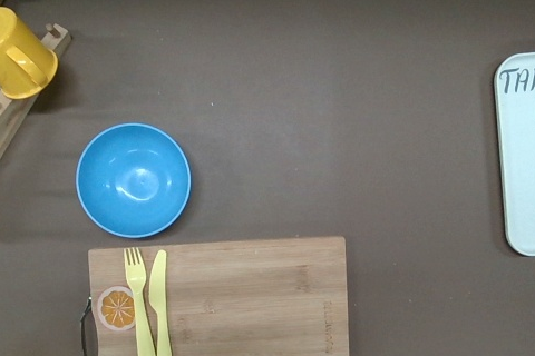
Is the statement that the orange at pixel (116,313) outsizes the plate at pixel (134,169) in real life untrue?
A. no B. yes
B. yes
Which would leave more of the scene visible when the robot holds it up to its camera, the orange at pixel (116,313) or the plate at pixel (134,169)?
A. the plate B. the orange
B. the orange
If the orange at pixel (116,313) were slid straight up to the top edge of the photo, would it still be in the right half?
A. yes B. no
B. no
